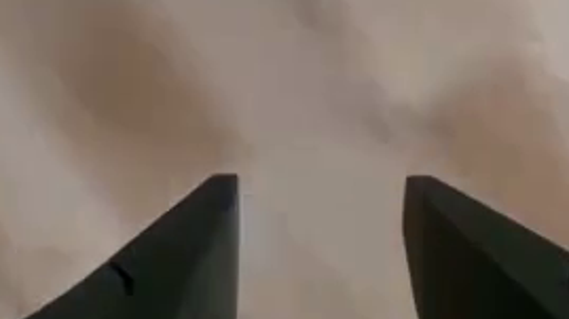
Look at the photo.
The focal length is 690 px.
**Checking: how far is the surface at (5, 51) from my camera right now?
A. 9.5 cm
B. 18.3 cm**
B

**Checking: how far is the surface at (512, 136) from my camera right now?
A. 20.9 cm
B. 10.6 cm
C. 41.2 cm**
A

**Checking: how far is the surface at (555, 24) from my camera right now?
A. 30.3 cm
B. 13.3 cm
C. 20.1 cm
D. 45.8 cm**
C

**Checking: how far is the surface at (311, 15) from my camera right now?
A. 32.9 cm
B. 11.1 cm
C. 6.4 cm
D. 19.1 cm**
D

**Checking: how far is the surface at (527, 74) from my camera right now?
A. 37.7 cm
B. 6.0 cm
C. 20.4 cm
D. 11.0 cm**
C

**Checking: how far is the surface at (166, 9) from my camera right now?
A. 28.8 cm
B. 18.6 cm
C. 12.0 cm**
B

